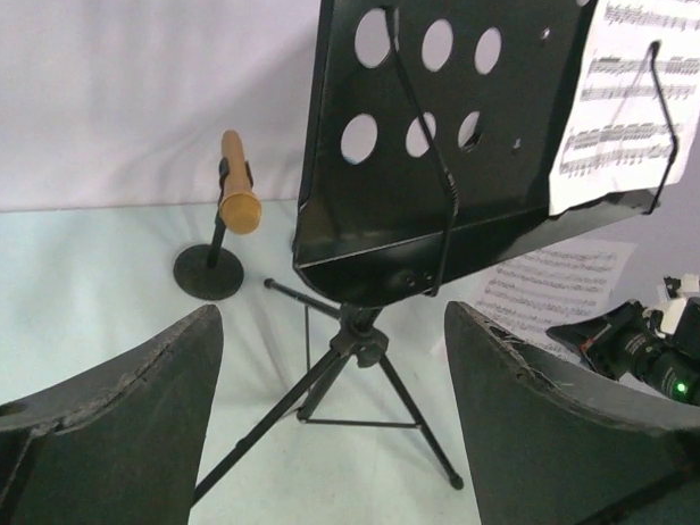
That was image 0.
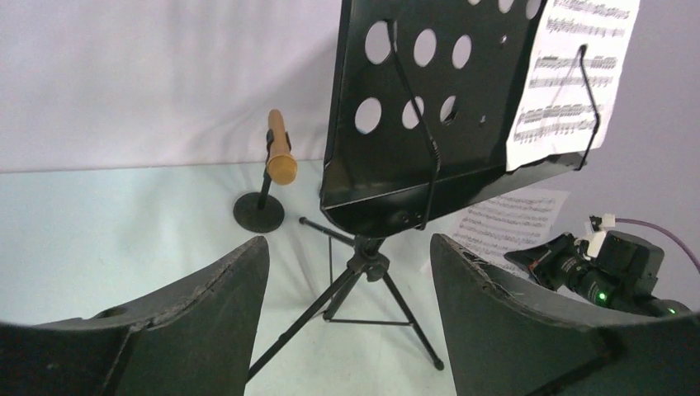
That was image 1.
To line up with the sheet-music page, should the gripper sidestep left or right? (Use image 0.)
right
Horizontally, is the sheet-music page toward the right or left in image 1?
right
